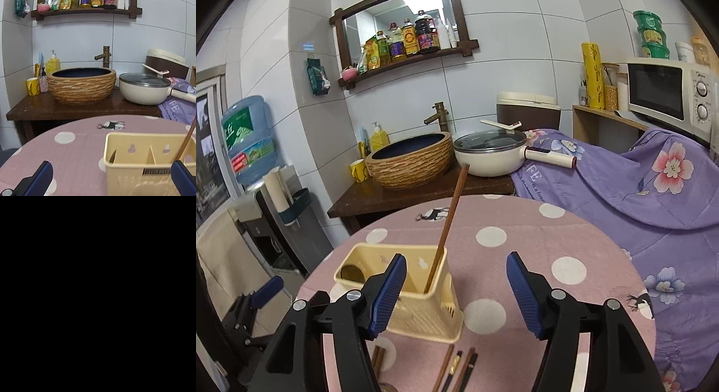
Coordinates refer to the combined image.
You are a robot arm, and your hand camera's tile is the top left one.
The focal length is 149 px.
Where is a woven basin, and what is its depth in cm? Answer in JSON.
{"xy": [82, 86], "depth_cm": 65.0}
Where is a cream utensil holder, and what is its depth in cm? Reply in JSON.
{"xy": [143, 180], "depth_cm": 18.2}
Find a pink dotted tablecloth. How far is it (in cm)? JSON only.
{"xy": [75, 156], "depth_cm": 39.9}
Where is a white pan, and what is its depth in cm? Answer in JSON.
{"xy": [145, 91], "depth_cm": 67.9}
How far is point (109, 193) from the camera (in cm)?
20.5
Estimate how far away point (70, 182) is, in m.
0.318
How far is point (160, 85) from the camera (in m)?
0.667
